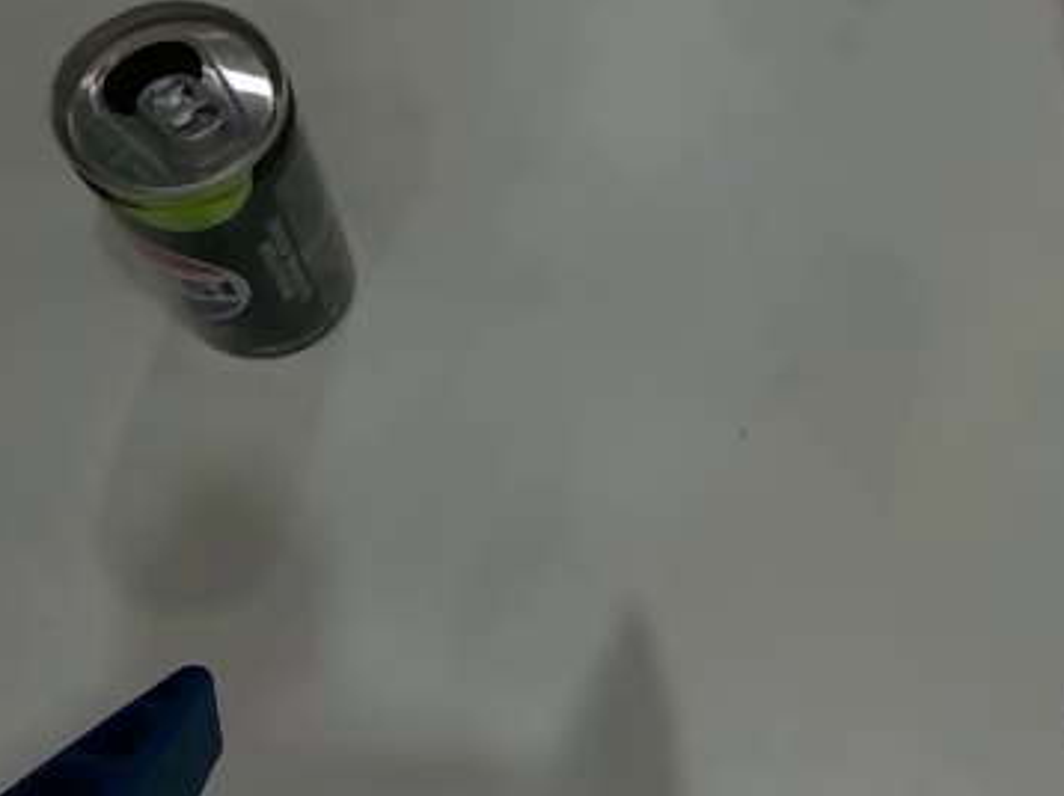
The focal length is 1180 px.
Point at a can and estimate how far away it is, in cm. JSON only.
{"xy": [197, 144], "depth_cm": 25.4}
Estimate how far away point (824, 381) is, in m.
0.36
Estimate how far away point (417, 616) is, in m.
0.32
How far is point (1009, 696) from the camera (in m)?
0.33
